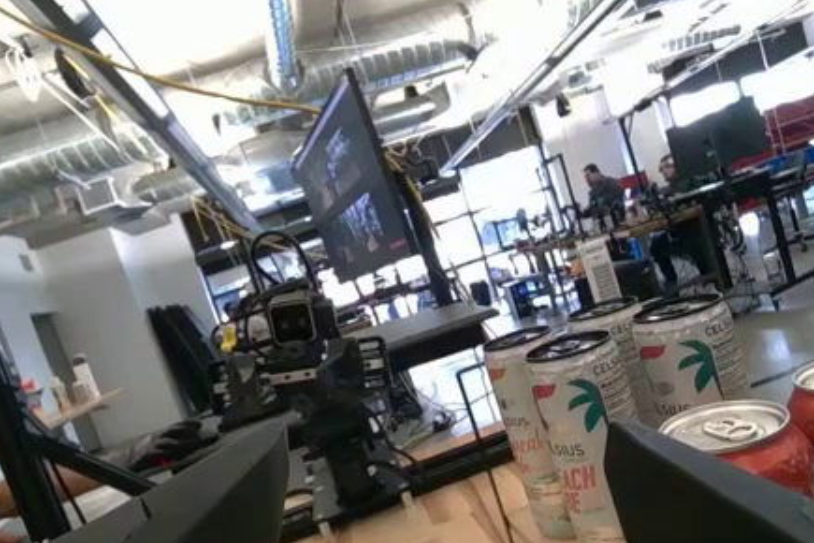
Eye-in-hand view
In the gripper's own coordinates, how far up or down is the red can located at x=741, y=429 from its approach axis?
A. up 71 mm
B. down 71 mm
B. down 71 mm
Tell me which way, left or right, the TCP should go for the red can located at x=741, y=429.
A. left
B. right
B. right
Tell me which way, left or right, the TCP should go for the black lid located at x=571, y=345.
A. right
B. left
A. right
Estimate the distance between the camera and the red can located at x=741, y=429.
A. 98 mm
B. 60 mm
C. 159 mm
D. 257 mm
D. 257 mm
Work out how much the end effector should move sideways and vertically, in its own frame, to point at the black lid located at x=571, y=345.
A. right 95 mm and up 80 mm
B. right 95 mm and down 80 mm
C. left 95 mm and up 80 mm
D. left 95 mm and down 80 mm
B. right 95 mm and down 80 mm
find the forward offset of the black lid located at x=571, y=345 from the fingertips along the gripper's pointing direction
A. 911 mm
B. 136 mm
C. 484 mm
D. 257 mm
D. 257 mm
